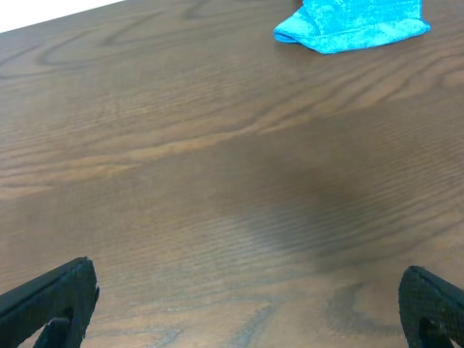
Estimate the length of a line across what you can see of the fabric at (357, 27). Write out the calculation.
Real size ≈ 19.3 cm
Edges: (275, 27), (429, 27)
Size in pixels = 429 − 275 = 154 px
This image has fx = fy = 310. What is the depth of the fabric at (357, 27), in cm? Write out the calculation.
Distance = focal length × real size ÷ size in pixels = 310 × 19.3 ÷ 154 = 38.9 cm
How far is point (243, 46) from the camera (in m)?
0.439
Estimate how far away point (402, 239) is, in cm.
28.5
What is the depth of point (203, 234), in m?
0.311
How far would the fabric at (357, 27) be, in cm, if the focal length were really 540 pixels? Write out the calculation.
Distance = focal length × real size ÷ size in pixels = 540 × 19.3 ÷ 154 = 67.7 cm
